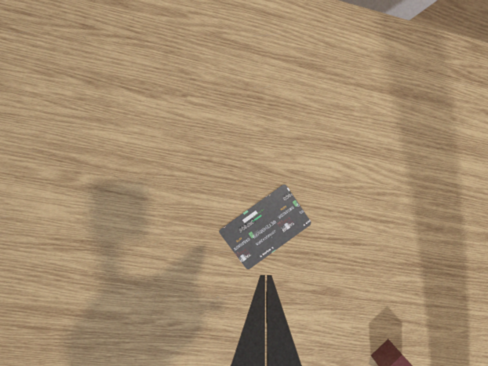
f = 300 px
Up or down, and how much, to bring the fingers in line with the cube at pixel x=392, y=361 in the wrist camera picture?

Down by 198 millimetres

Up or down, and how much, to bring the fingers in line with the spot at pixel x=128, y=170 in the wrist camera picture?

Up by 9 millimetres

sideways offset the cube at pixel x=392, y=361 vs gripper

Right by 140 millimetres

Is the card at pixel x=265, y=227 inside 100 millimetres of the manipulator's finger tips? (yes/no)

No

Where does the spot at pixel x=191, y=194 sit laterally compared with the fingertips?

Left by 75 millimetres

